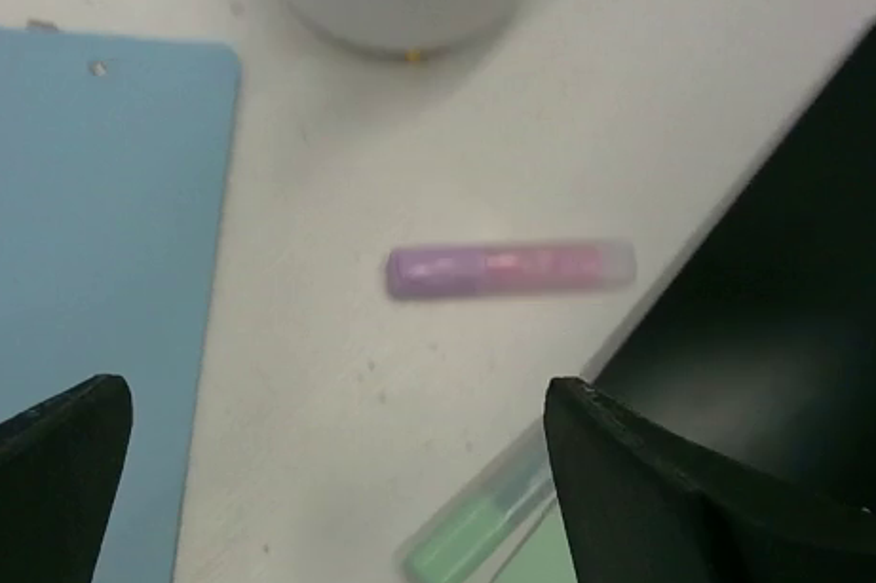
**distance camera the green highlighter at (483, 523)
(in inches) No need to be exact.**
Around 13 inches.

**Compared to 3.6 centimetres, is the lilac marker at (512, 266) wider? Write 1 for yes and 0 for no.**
0

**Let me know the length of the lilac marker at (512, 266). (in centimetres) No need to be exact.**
Around 12 centimetres.

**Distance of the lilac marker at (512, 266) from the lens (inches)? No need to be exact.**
Around 14 inches.

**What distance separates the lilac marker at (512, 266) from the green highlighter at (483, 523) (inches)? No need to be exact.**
Around 5 inches.

